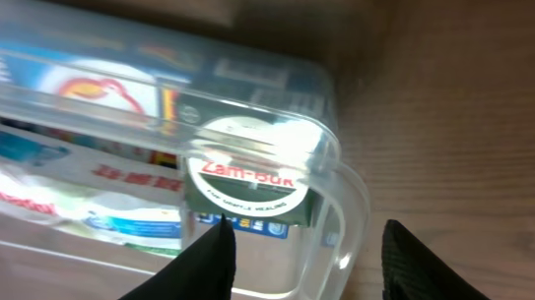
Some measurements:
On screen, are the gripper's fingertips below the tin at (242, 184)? Yes.
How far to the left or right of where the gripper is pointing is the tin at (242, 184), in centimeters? Left: 3.1 centimeters.
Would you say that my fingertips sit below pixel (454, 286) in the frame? No.
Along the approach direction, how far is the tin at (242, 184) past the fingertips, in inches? Around 2.1 inches.
